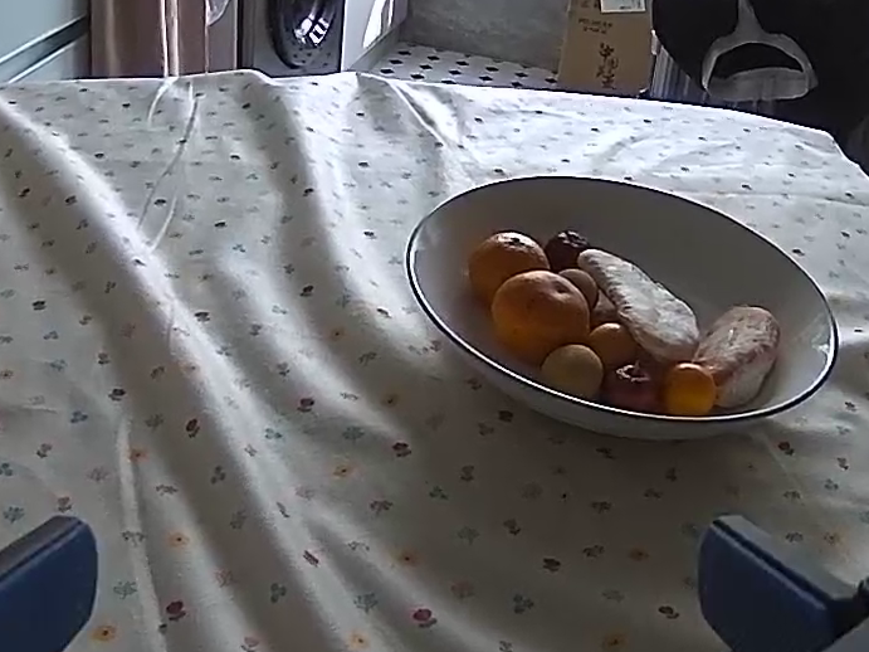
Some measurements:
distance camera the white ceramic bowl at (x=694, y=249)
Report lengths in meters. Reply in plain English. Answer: In this image, the depth of the white ceramic bowl at (x=694, y=249) is roughly 0.492 m.
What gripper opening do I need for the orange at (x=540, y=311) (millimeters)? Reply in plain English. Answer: The orange at (x=540, y=311) measures 41 mm across.
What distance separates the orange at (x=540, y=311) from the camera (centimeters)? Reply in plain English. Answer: In this image, the depth of the orange at (x=540, y=311) is roughly 40.7 cm.
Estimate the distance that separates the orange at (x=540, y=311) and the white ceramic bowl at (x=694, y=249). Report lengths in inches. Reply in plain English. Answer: The vector from the orange at (x=540, y=311) to the white ceramic bowl at (x=694, y=249) has a length of 5.3 in.
